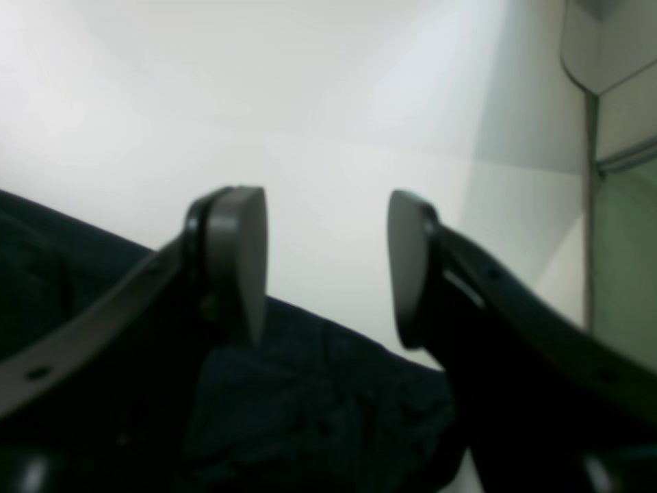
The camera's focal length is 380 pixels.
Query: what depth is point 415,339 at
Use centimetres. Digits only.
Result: 9.9
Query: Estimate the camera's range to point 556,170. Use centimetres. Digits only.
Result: 40.1
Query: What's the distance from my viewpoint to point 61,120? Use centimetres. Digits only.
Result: 20.7
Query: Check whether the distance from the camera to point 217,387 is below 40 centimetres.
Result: Yes.
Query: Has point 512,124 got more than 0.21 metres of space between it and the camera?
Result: Yes.
